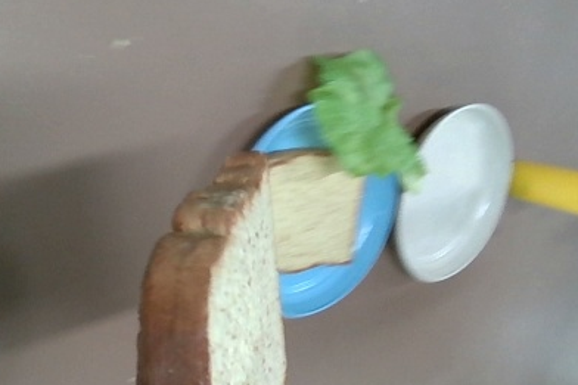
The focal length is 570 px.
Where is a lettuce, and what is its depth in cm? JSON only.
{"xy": [354, 102], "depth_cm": 47.9}
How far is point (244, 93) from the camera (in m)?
0.45
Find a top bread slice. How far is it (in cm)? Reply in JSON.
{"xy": [211, 340], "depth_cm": 13.9}
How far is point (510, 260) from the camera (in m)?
0.79
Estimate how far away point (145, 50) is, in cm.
39.6
